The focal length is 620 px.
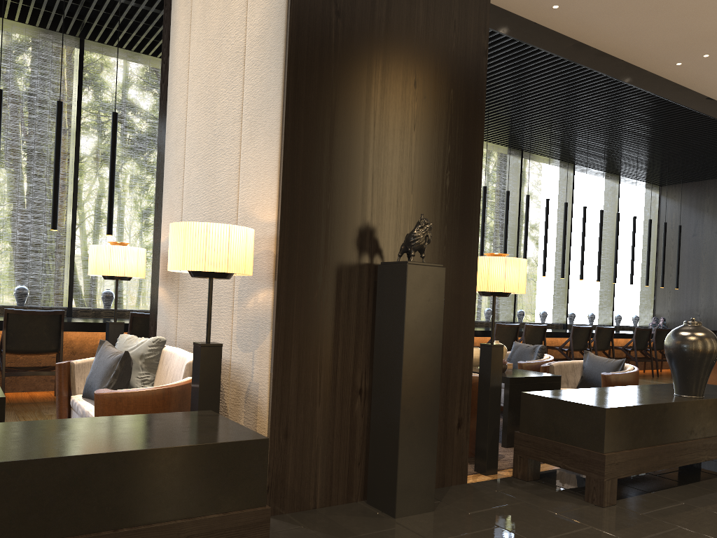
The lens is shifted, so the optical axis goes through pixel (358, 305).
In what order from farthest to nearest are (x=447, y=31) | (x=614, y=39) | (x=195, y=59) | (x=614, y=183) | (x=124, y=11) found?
(x=614, y=183)
(x=614, y=39)
(x=124, y=11)
(x=195, y=59)
(x=447, y=31)

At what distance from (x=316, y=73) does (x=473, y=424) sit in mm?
2408

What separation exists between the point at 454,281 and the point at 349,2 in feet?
5.01

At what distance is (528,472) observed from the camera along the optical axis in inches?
144

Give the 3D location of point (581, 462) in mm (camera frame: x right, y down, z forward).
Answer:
(1200, 844, 3336)

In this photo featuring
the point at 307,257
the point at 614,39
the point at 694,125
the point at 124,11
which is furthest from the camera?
the point at 694,125

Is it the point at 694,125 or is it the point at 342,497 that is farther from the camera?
the point at 694,125

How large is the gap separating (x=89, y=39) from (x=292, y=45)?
18.3 ft

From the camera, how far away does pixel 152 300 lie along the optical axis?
459 cm

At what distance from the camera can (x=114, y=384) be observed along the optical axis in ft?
11.5

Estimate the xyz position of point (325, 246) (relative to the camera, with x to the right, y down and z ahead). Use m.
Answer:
(-0.16, -0.28, 2.99)

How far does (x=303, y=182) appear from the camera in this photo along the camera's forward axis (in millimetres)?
2912

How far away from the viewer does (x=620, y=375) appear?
485 cm

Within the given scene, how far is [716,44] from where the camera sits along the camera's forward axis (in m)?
7.16

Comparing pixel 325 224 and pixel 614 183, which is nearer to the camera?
pixel 325 224

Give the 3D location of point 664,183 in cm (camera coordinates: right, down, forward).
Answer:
(671, -267, 1358)

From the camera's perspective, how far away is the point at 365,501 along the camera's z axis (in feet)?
10.3

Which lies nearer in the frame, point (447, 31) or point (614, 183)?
point (447, 31)

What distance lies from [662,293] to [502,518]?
12424 millimetres

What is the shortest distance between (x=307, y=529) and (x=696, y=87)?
854cm

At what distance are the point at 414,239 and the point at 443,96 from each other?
3.05 feet

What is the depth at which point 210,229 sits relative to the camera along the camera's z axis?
103 inches

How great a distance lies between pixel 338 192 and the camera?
3.02 meters
